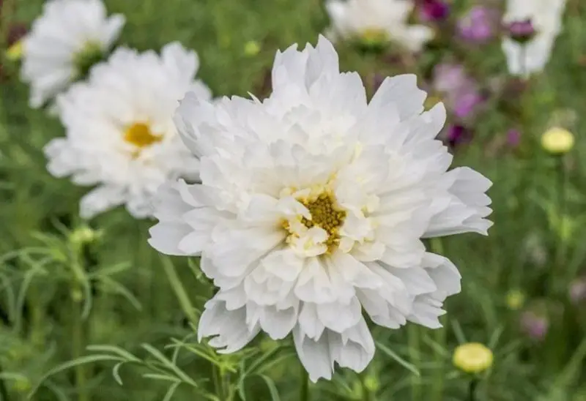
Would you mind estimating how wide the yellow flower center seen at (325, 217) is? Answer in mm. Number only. 11
